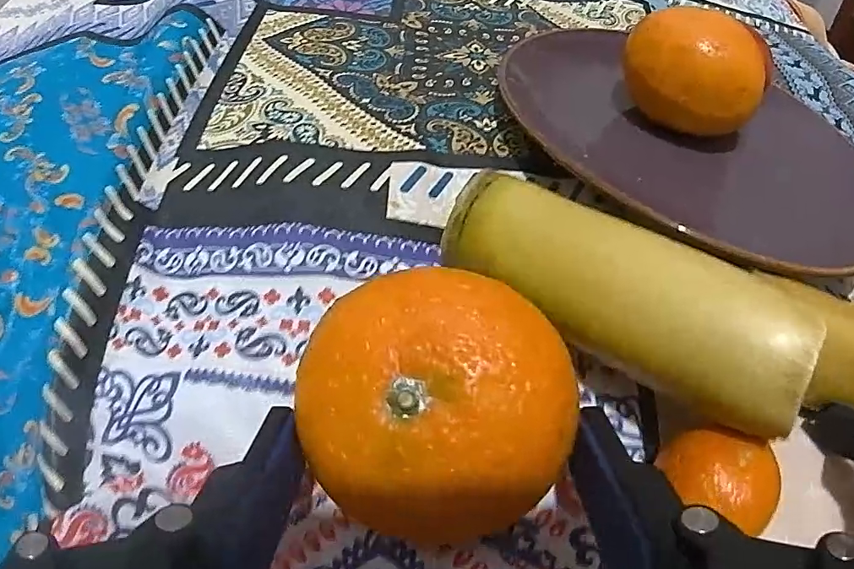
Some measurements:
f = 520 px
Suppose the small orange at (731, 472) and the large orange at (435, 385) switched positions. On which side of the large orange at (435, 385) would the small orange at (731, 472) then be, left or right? left
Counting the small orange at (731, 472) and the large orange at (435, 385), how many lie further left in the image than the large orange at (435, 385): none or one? none
